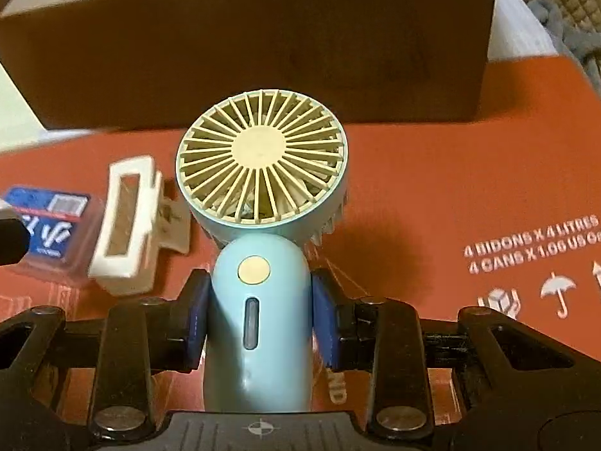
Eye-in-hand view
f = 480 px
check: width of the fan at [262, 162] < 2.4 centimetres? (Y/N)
N.
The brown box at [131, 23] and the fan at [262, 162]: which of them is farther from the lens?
The brown box.
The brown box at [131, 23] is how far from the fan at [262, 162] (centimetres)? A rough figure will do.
17 centimetres.
